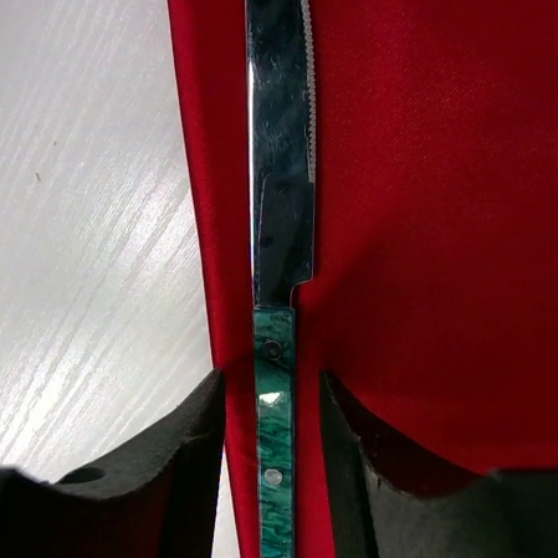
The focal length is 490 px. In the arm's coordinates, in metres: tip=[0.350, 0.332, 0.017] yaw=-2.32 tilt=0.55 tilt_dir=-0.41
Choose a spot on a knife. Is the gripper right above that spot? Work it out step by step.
Knife: pixel (281, 187)
Where the gripper would land: (269, 367)
Error right in the picture ≈ 0.004 m
Error up in the picture ≈ 0.054 m
Picture right, in the arm's axes = (cos(yaw), sin(yaw)) = (cos(-2.32), sin(-2.32)) = (-0.681, -0.732)
Picture up, in the arm's axes = (-sin(yaw), cos(yaw)) = (0.732, -0.681)
Move = error right * picture right + error up * picture up = 0.004 * (-0.681, -0.732) + 0.054 * (0.732, -0.681) = (0.037, -0.040) m
New position = tip + move = (0.350, 0.332) + (0.037, -0.040) = (0.387, 0.292) m
Distance to move = sqrt(0.037^2 + (-0.040)^2) = 0.054 m
Lined up (within 0.02 m)? 0.054 >= 0.02, so no
